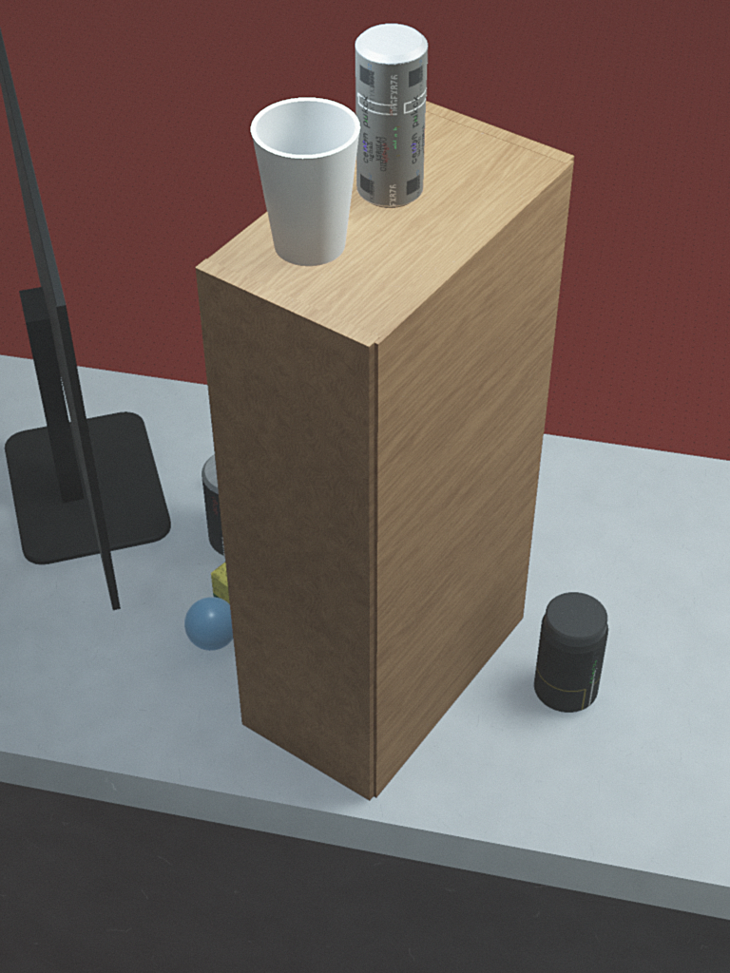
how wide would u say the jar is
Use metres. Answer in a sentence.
I'd say 0.07 m.
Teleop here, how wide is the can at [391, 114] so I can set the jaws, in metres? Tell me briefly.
Probably around 0.05 m.
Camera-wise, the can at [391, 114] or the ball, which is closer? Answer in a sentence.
The can is closer to the camera.
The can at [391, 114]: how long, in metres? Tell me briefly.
Around 0.14 m, longest side.
